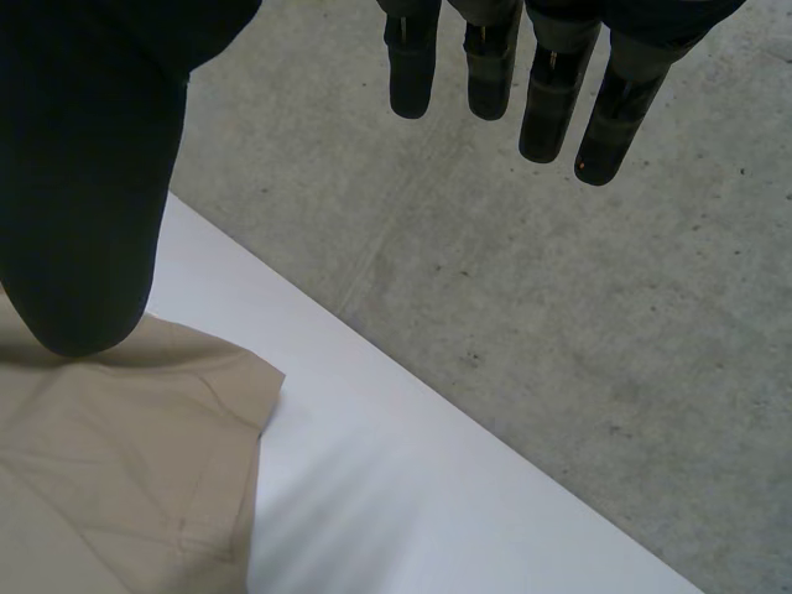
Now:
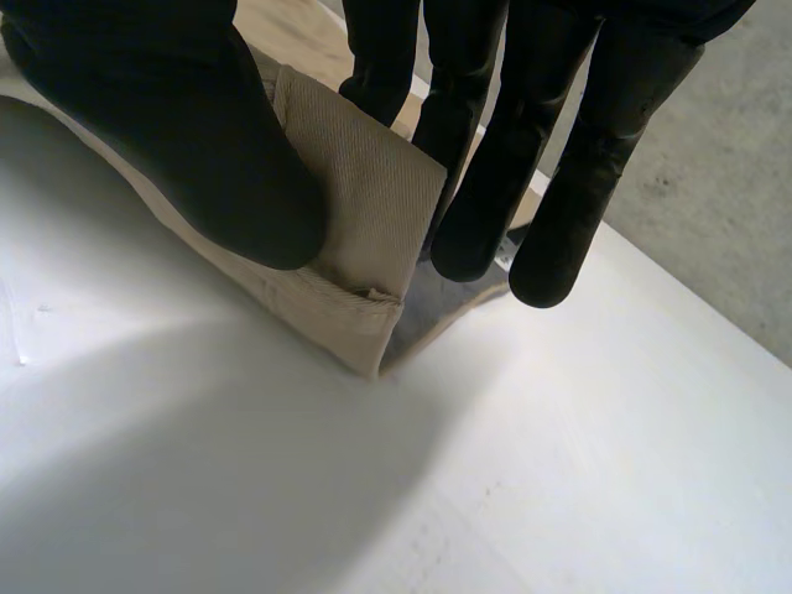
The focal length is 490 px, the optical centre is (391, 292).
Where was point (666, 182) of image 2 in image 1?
[476, 356]
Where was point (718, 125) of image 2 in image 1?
[505, 312]
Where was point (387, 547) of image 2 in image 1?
out of view
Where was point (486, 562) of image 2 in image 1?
out of view
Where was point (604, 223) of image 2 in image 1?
[433, 391]
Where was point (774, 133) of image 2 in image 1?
[543, 319]
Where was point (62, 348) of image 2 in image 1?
out of view
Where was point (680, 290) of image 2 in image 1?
[496, 449]
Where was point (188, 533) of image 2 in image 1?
out of view
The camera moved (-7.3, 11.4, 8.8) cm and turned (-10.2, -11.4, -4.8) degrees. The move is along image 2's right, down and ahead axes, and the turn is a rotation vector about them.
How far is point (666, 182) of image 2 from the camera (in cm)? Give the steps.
Match in image 1: (476, 356)
Lens distortion: small
Corrected for the turn = (476, 356) rotated by (10.2, 11.4, 4.8) degrees = (578, 281)
Shift in y = 281 - 182 = 99 px
Pixels from centre = 281 - 292 = -11 px
Depth = (focal length * move down - pixels from centre * move ahead) / shift = (490 * 11.4 - (-11) * 8.8) / 99 = (5586 - (-96.8)) / 99 = 5682.8 / 99 = 57.4 cm
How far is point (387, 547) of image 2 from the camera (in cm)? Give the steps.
Match in image 1: out of view, so can't triangulate
Depth by eye: about 13.7 cm
